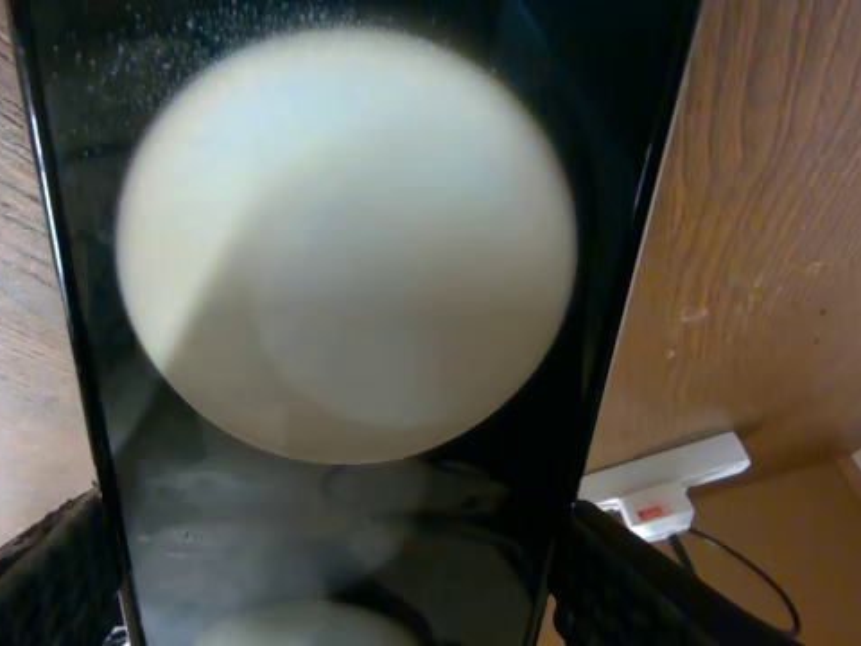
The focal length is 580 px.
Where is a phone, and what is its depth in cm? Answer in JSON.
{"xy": [384, 549], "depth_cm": 9.3}
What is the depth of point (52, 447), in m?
0.230
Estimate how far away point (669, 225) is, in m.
0.184
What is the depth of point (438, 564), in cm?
9.4
